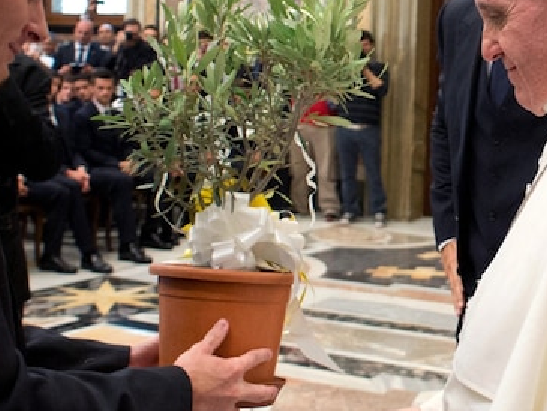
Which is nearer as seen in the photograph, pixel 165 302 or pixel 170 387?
pixel 170 387

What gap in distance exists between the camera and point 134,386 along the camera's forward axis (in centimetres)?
136

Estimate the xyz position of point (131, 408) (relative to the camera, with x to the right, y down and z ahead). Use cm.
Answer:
(-18, 25, 132)

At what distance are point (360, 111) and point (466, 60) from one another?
796 cm

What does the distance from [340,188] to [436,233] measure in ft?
27.2

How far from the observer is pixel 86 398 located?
4.22ft

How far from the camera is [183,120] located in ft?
5.58

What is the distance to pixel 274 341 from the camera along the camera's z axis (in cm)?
164

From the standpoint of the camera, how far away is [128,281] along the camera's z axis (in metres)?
7.00

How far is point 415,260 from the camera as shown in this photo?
829 cm

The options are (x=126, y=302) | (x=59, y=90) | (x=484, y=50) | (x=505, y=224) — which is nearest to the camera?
(x=484, y=50)

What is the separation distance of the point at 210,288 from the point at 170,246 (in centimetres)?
722

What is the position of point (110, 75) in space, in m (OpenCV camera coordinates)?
(-1.34, -1.06, 8.69)

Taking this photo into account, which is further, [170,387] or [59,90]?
[59,90]

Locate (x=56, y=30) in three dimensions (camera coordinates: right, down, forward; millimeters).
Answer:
(-2660, -2137, 12951)

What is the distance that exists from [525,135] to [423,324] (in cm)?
361

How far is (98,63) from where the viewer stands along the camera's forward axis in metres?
10.3

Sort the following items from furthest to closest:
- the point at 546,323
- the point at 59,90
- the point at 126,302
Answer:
1. the point at 59,90
2. the point at 126,302
3. the point at 546,323

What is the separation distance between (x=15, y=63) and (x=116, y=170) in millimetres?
4557

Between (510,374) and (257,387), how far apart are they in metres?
0.40

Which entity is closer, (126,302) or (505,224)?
(505,224)

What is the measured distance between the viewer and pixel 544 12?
1.45 meters

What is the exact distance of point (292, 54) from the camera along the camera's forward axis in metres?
1.65
